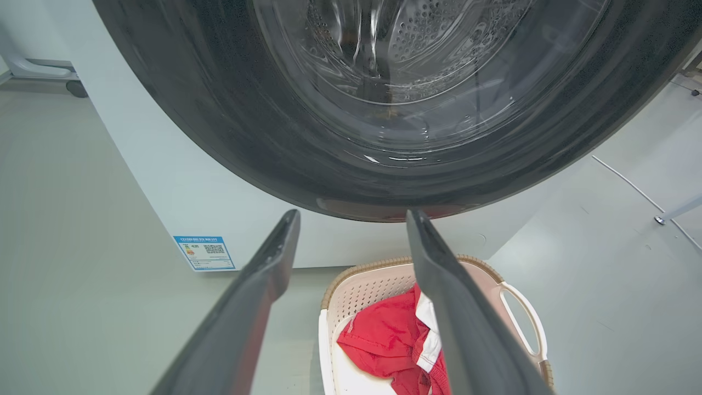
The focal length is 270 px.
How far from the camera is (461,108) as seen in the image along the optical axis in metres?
0.310

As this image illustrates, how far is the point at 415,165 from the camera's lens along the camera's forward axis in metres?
0.327

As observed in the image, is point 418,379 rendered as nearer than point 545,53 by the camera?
No

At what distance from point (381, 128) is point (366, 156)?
0.121ft

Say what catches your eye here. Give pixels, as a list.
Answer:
- perforated drum (438, 27)
- blue label (206, 252)

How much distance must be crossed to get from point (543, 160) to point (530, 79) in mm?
97

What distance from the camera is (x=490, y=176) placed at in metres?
0.331

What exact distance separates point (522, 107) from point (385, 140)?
0.158 meters

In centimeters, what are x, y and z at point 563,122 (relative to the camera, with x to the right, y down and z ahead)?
(23.8, -9.9, 29.2)

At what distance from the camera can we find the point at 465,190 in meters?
0.339

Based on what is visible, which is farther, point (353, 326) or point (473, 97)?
point (353, 326)

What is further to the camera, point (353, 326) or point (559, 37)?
point (353, 326)

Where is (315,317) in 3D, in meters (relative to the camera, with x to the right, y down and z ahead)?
(-0.066, 0.194, 0.482)

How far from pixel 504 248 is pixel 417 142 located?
500mm

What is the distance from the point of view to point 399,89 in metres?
0.300

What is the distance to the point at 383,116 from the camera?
0.306m

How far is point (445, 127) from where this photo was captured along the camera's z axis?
0.317 metres

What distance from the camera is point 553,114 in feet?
0.946
